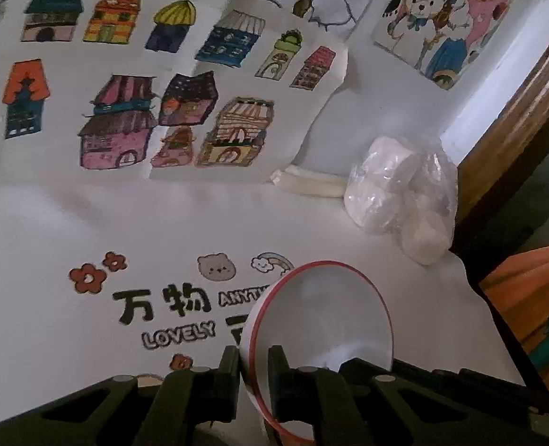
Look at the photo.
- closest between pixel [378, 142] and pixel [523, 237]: Pixel [378, 142].
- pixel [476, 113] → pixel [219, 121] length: 50.0 cm.
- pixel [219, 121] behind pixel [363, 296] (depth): 20.2 cm.
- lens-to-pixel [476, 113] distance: 58.1 cm.
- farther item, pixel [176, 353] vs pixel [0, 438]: Pixel [176, 353].
